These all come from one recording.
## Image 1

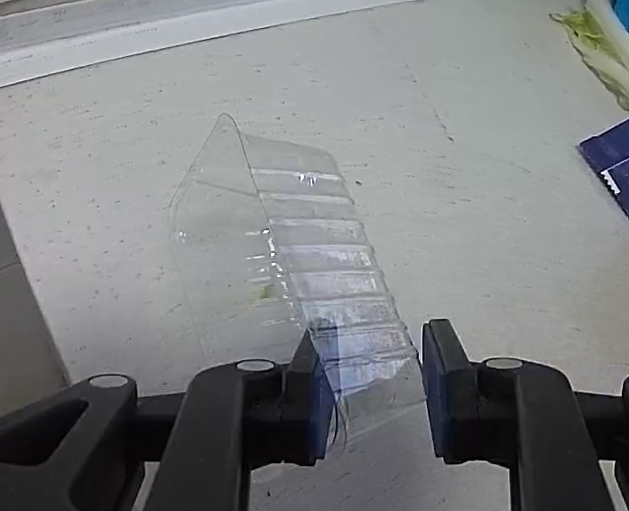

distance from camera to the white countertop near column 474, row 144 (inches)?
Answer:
Approx. 11.2 in
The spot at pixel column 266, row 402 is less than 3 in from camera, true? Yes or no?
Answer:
No
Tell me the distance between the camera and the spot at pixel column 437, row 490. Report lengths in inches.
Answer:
Approx. 7.9 in
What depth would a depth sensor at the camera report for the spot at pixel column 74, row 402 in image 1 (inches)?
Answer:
Approx. 3.6 in
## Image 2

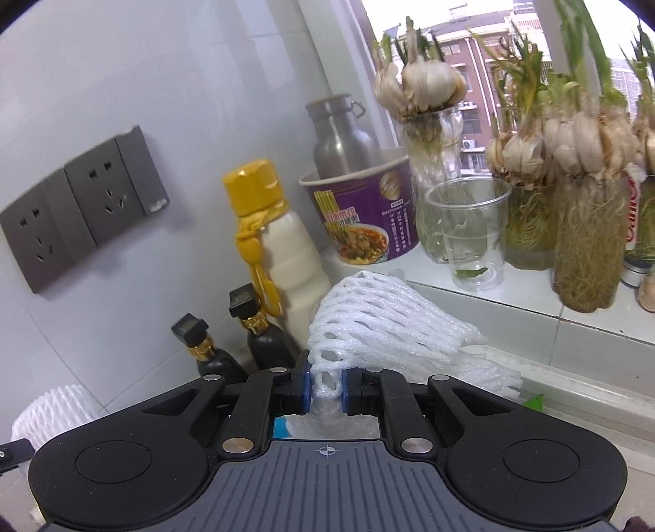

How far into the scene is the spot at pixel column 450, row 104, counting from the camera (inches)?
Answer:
Approx. 8.0 in
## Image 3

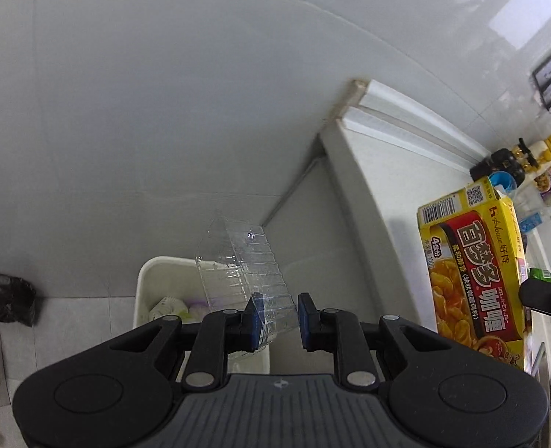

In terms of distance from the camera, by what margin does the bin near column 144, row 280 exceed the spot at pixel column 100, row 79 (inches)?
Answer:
Approx. 7.9 in
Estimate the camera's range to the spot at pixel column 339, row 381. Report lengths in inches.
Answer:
Approx. 2.3 in
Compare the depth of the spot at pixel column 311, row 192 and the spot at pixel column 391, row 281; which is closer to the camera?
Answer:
The spot at pixel column 391, row 281
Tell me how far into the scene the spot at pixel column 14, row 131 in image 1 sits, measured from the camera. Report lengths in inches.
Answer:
Approx. 8.8 in
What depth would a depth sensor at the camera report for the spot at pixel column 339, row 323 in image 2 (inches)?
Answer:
Approx. 5.0 in
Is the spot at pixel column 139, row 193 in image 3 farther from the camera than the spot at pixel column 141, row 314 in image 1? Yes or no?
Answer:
Yes
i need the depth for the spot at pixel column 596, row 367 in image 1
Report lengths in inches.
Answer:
Approx. 9.4 in
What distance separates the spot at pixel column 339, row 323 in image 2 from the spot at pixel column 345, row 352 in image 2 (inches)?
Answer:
Approx. 0.5 in
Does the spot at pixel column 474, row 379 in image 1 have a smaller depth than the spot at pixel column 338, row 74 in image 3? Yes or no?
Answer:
Yes
